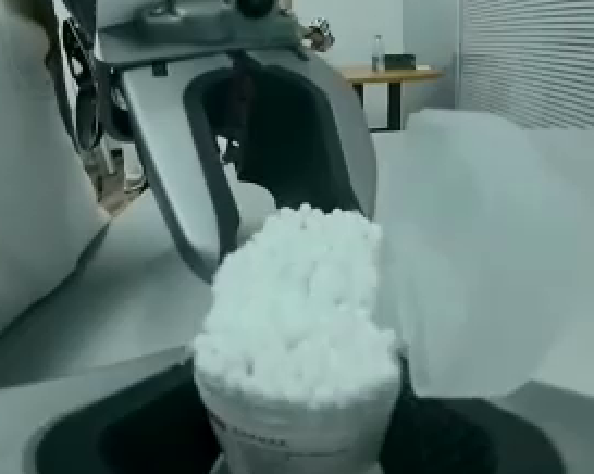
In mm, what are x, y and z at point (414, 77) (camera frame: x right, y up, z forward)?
(584, 774, 1428)

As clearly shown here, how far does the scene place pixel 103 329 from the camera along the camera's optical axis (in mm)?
177

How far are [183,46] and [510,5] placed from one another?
1539 millimetres

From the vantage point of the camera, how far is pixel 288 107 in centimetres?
15.7

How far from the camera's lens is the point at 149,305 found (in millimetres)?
189

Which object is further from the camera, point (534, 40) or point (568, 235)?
point (534, 40)

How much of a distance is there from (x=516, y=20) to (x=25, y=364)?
1628 mm

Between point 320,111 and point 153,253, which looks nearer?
point 320,111

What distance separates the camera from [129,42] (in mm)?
123

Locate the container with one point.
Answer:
(299,453)

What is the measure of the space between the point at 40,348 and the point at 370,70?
76.08 inches

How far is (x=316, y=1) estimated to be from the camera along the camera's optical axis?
240.4 centimetres

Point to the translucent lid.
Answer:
(486,255)

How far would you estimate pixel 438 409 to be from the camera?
7.1 centimetres

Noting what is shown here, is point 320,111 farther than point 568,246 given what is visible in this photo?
No

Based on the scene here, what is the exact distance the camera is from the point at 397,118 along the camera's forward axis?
5.704ft

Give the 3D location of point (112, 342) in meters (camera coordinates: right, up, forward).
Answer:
(-0.102, -0.061, 0.168)

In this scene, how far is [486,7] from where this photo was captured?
116.7 cm

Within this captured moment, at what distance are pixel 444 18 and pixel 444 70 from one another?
1.072 ft
